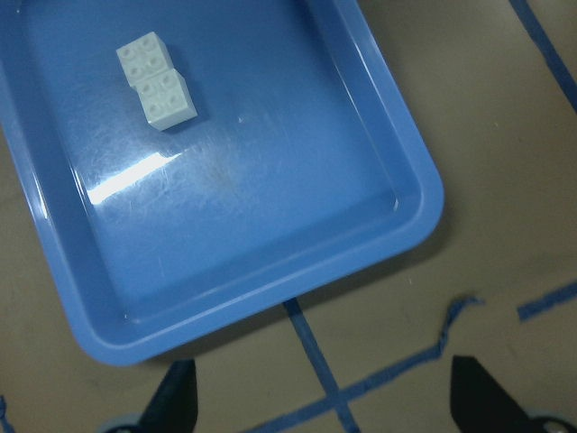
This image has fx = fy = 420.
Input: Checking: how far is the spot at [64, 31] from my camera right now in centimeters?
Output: 34.1 centimeters
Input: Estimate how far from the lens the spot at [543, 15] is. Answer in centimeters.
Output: 29.2 centimeters
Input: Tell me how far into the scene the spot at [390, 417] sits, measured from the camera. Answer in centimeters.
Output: 28.2 centimeters
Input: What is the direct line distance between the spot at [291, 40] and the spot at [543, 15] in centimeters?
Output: 18.0 centimeters
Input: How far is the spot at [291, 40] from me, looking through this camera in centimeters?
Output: 31.5 centimeters
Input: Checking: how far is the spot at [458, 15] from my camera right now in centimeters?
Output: 30.1 centimeters
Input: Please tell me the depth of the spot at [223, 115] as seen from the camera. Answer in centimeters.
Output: 31.6 centimeters
